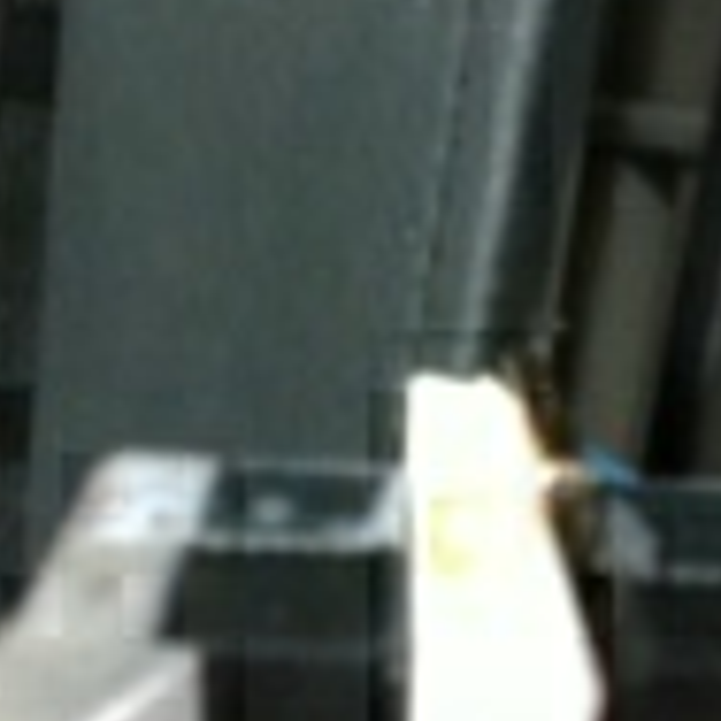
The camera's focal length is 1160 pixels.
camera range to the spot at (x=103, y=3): 194 millimeters
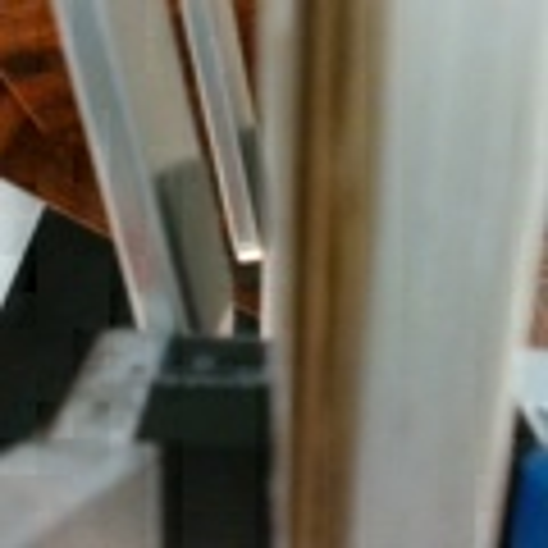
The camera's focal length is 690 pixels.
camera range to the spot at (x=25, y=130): 353 millimeters
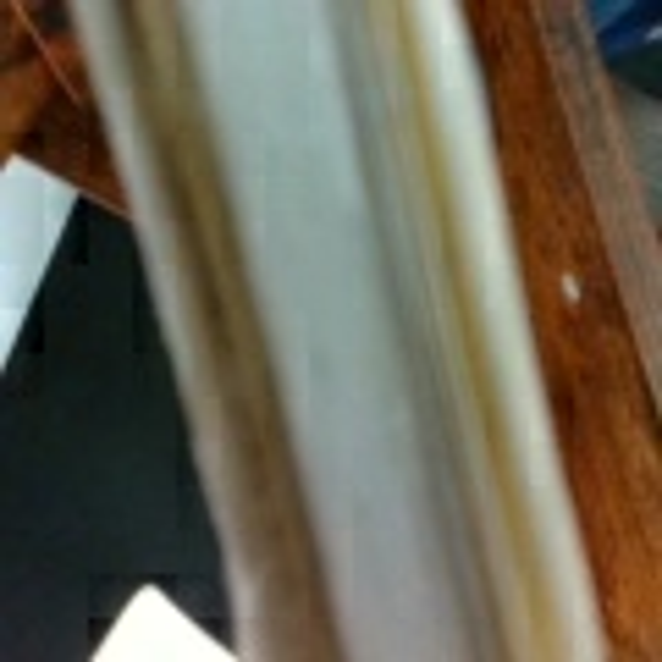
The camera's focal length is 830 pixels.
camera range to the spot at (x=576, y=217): 204 millimeters
